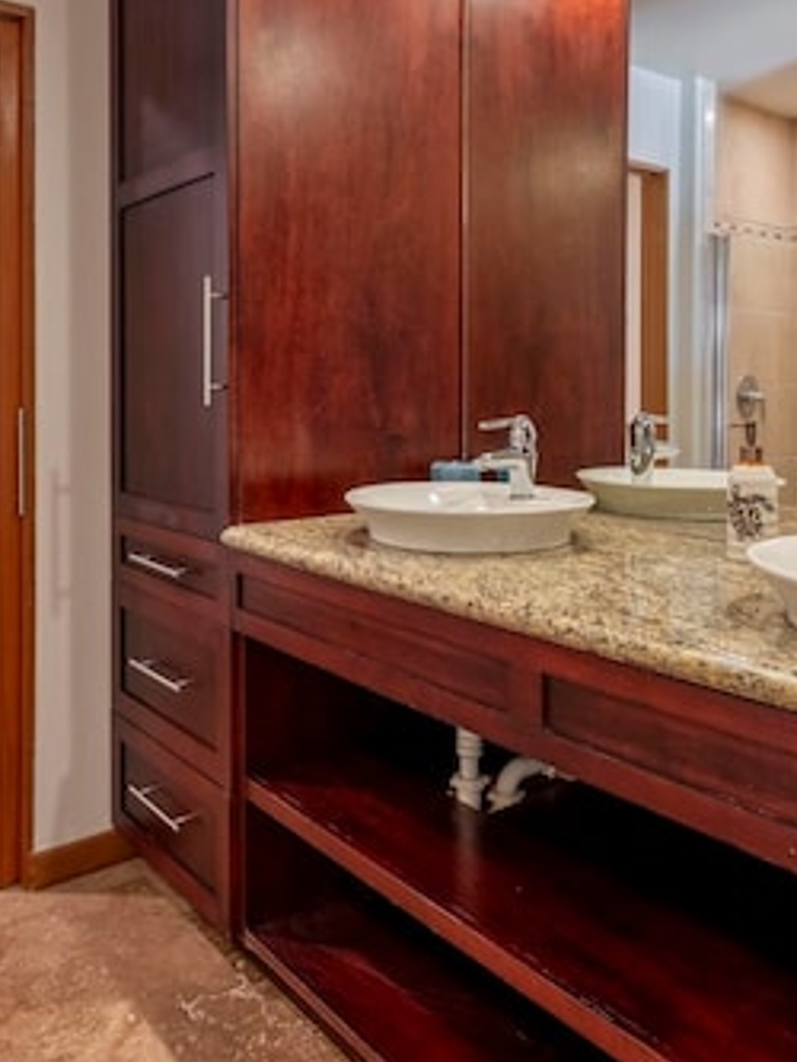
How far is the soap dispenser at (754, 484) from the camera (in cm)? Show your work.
Opposite edges: (746, 420), (746, 550)
Actual span ≈ 19.7 cm
Span in pixels = 550 - 420 = 130 px
Focal length ≈ 970 px
Depth = focal length · actual span / span in pixels = 970 · 19.7 / 130 = 147.0 cm
